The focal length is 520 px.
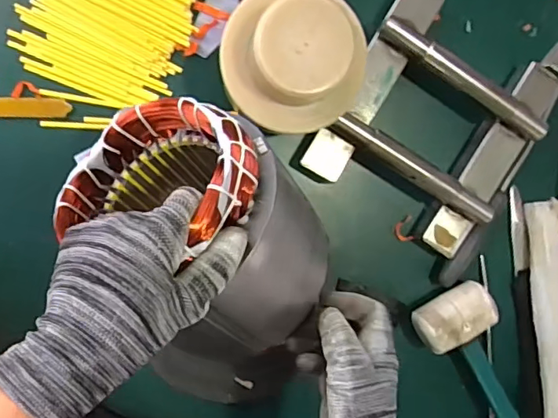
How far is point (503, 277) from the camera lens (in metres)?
0.55

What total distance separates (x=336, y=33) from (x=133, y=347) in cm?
25.2

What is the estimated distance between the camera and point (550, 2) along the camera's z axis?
52.8 cm

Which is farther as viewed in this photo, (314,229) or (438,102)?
(438,102)

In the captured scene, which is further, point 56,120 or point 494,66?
point 494,66

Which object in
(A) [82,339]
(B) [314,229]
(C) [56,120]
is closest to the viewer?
(A) [82,339]

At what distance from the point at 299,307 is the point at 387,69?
242 millimetres

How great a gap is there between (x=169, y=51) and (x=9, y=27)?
138 mm

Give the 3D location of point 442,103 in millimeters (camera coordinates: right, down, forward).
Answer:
(166, -107, 554)

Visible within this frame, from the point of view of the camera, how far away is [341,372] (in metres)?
0.34

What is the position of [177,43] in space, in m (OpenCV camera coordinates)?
(-0.091, -0.148, 0.473)

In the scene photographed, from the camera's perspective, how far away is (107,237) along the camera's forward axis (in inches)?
10.34

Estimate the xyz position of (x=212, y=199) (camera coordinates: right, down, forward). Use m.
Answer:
(-0.037, -0.005, 0.289)

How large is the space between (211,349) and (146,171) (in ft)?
0.66

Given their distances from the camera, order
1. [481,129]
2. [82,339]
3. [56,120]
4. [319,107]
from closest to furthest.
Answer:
[82,339]
[319,107]
[56,120]
[481,129]

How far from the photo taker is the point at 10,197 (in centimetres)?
47.2

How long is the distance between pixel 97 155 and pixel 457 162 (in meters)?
0.34

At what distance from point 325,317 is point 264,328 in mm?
51

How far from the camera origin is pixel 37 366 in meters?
0.24

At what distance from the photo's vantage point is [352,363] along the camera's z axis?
346 mm

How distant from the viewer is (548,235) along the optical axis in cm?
52.3

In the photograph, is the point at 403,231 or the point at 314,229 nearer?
the point at 314,229

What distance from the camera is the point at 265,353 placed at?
506 millimetres
